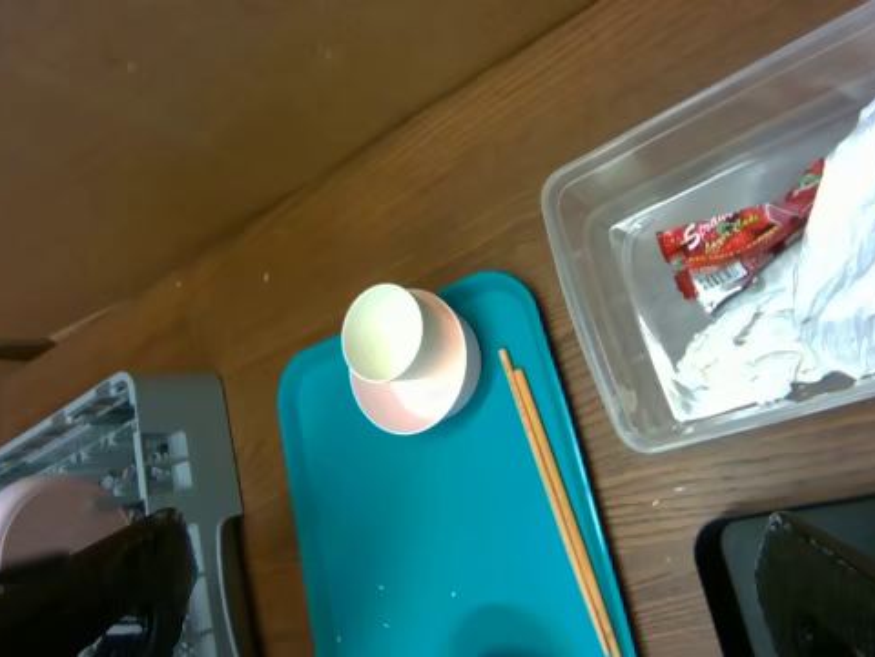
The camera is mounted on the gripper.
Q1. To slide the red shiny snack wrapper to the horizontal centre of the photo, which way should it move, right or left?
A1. left

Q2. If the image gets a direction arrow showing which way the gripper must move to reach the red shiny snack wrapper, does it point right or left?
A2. right

